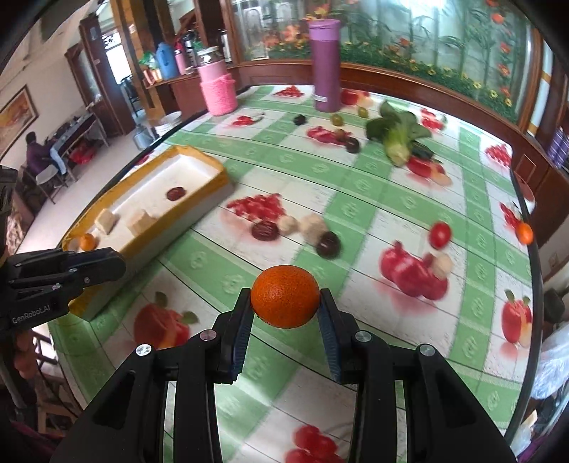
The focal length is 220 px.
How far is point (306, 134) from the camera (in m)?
0.369
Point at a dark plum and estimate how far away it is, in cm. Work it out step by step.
Location: (328, 244)
Edges: (323, 257), (335, 234)
Span in pixels = √((335 - 323)² + (257 - 234)²) = 26 px
Physical span ≈ 2.7 cm
Depth = focal length × physical span / span in pixels = 220 × 2.7 / 26 = 22.8 cm
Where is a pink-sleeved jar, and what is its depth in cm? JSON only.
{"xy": [217, 86], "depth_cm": 40.6}
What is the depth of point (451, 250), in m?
0.208
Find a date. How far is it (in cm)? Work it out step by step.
Location: (265, 230)
Edges: (251, 230), (278, 230)
Span in pixels = 278 - 251 = 27 px
Physical span ≈ 3.1 cm
Depth = focal length × physical span / span in pixels = 220 × 3.1 / 27 = 25.3 cm
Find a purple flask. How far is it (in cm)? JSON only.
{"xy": [325, 64], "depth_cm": 33.4}
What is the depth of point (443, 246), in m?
0.199
